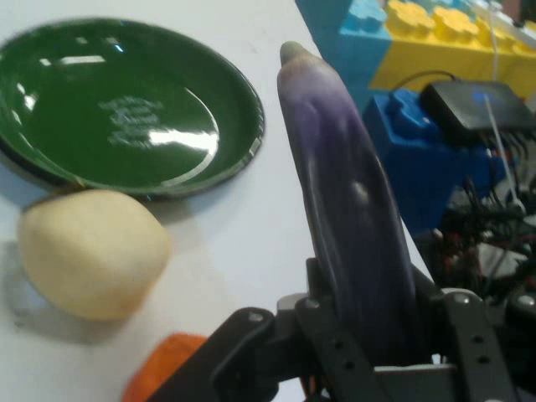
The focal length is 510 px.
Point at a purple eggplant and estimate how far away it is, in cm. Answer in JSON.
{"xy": [362, 253], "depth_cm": 15.4}
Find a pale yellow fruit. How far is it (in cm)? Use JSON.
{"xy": [95, 250], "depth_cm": 27.9}
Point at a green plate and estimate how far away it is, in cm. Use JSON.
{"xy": [126, 106], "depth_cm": 44.9}
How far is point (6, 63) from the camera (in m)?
0.41
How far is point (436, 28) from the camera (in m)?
1.29
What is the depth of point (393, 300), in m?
0.15
